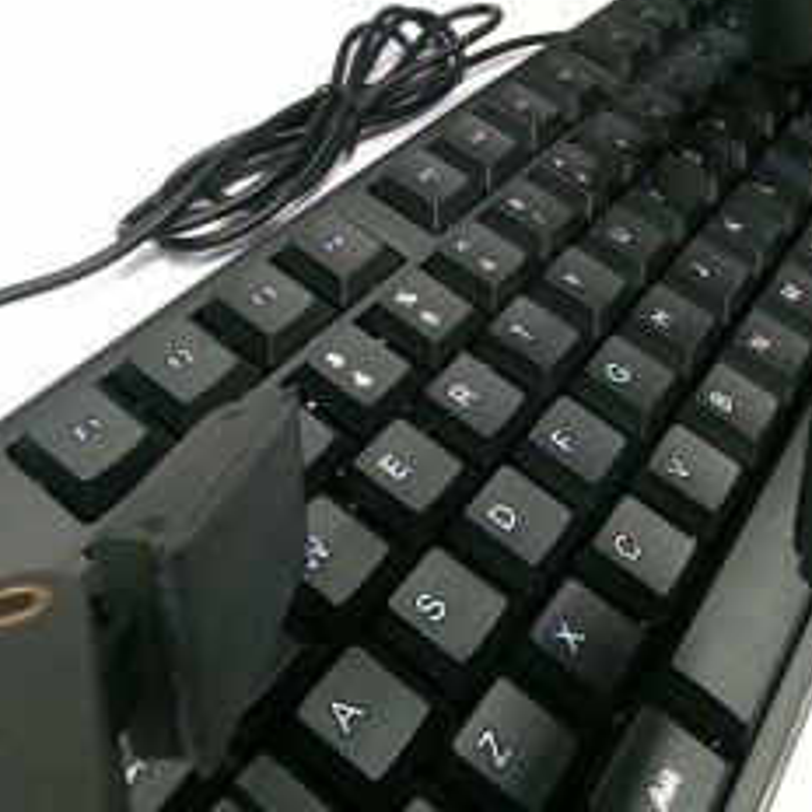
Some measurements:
**What's the letter key at <621, 376>'s width?**
about 16 millimetres

